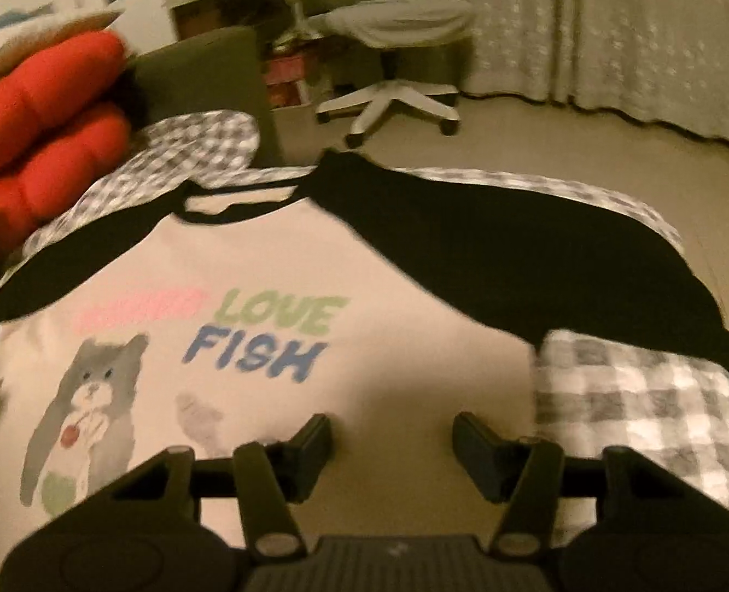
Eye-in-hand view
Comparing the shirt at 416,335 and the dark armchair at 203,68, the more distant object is the dark armchair.
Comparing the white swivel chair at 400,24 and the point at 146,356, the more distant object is the white swivel chair at 400,24.
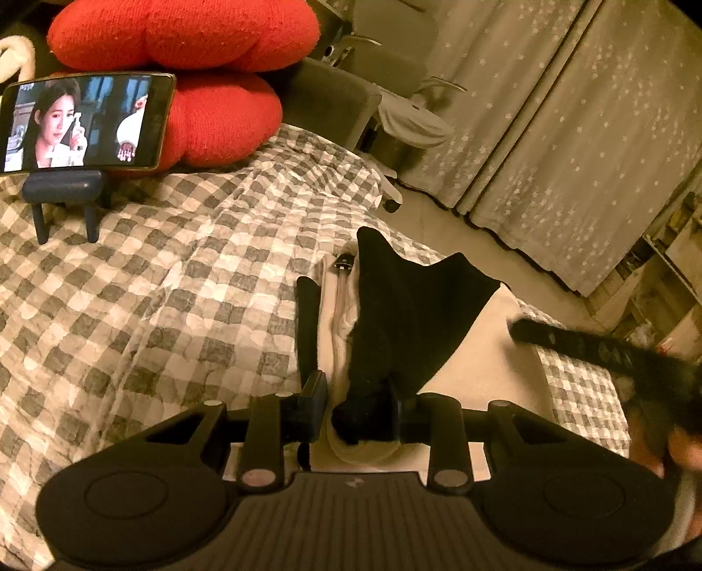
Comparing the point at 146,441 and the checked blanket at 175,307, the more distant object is the checked blanket at 175,307.
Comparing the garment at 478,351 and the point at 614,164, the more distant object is the point at 614,164.
